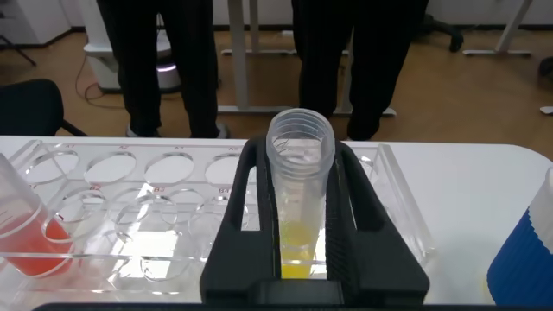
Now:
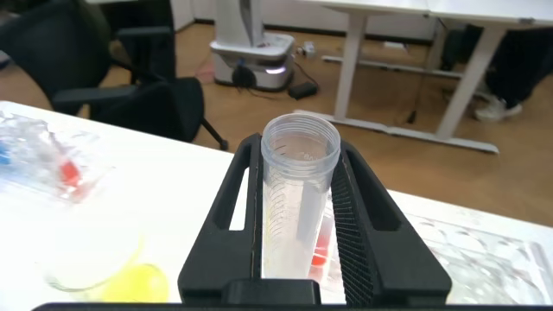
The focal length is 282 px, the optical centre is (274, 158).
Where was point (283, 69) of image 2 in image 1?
[174, 66]
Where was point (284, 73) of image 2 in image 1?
[176, 70]
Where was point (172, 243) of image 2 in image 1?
out of view
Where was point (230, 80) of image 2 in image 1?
[117, 86]
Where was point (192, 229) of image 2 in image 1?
out of view
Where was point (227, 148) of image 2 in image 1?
hidden
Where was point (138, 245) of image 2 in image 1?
out of view
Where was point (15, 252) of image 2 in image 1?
out of view
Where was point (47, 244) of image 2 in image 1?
out of view
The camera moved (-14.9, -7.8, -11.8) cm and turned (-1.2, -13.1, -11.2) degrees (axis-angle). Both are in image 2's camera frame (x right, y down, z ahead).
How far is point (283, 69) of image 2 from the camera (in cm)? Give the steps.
Same point in image 1: (174, 66)
Lens distortion: small
Corrected for the turn = (174, 66) rotated by (1.2, 13.1, 11.2) degrees = (261, 53)
Disparity in x = 261 − 283 = -22 px
Pixels from centre = 261 − 274 = -13 px
Depth = (focal length × move right − pixels from centre × move ahead) ÷ disparity = (282 × (-14.9) − (-13) × (-11.8)) ÷ (-22) = (-4201.8 − 153.4) ÷ (-22) = -4355.2 ÷ (-22) = 198.0 cm
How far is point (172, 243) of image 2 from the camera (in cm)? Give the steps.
Same point in image 1: out of view, so can't triangulate
Depth by eye ≈ 36.4 cm
